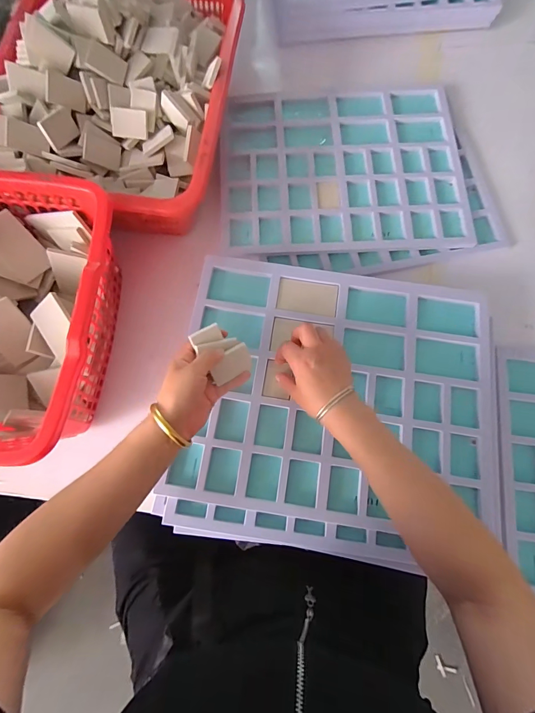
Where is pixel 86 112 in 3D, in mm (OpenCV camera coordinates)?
(-277, -373, 535)

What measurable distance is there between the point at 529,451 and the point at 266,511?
0.387 meters

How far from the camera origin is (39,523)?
315mm

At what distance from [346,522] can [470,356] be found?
29.1 centimetres

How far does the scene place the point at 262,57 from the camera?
2.406 feet

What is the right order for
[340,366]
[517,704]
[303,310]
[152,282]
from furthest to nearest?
[152,282] → [303,310] → [340,366] → [517,704]

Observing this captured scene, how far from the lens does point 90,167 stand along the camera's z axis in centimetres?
54.5

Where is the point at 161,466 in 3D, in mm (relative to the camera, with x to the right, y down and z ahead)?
(-113, 116, 371)

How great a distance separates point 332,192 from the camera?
1.994ft

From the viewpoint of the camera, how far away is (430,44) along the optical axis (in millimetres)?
706

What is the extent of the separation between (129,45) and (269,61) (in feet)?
1.093

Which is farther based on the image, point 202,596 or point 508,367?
point 508,367

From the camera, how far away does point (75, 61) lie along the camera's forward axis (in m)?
0.508

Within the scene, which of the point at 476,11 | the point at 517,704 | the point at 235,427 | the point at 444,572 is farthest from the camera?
the point at 476,11

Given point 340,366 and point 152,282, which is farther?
point 152,282

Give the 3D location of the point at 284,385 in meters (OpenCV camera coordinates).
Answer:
(0.024, 0.040, 0.482)

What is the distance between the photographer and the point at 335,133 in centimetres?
63.4

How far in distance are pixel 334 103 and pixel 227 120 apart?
0.202 meters

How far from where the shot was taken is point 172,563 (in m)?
0.507

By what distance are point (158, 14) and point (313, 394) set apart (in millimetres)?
625

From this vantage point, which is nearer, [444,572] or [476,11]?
[444,572]

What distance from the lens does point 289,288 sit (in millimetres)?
525

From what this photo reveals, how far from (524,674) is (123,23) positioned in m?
0.856
